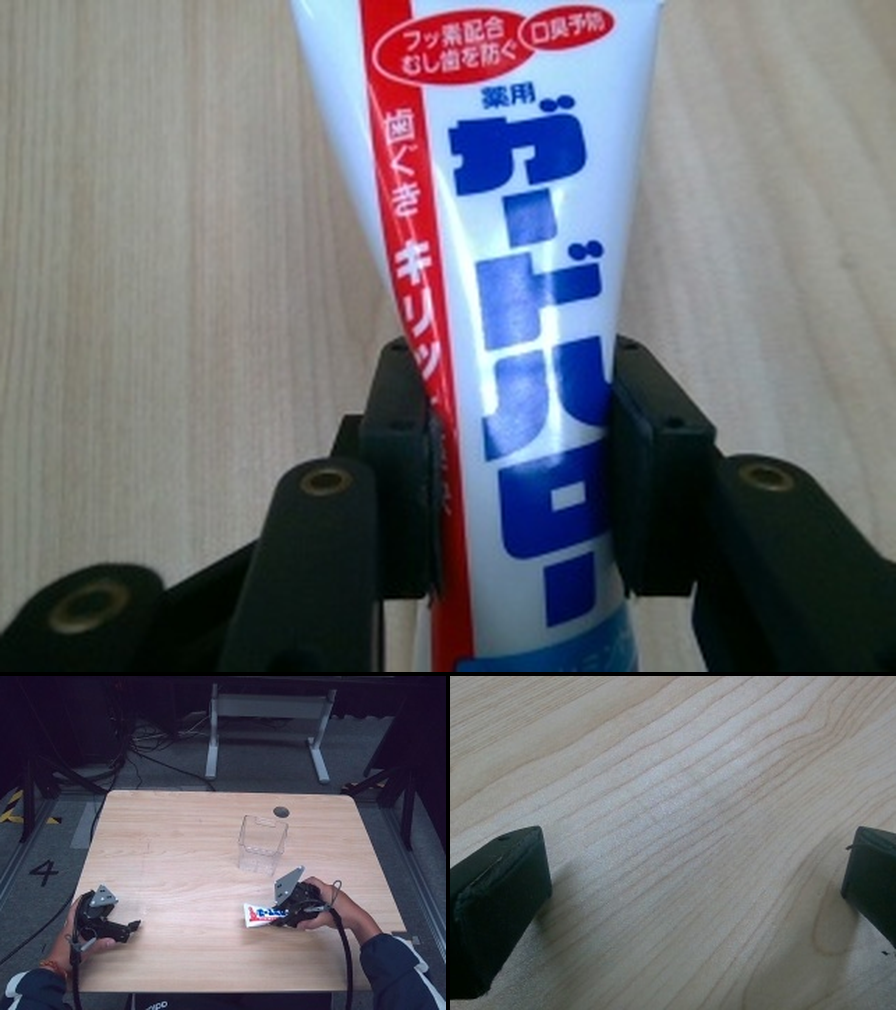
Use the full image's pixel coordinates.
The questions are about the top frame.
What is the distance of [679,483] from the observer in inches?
2.89

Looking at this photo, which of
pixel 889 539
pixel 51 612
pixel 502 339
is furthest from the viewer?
pixel 889 539

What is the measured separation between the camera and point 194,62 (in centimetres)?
15.0

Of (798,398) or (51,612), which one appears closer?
(51,612)

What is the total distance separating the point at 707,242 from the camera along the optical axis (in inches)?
5.59

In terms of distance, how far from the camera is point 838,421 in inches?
5.32

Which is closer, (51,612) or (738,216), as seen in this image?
(51,612)

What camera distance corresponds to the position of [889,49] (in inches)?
5.92

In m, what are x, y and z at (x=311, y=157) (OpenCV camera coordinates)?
(-0.032, -0.042, 0.145)

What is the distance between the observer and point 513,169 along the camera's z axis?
7.7 centimetres

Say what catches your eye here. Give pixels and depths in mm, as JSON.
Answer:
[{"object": "tube", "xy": [511, 281], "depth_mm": 78}]

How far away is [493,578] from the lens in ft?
0.258

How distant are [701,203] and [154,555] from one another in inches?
5.77

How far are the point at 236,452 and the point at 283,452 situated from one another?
10 millimetres

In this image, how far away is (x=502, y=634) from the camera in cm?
7.8

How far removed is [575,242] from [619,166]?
0.039 ft

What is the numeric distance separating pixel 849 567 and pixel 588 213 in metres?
0.048

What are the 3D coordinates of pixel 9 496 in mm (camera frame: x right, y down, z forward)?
(-95, 35, 132)
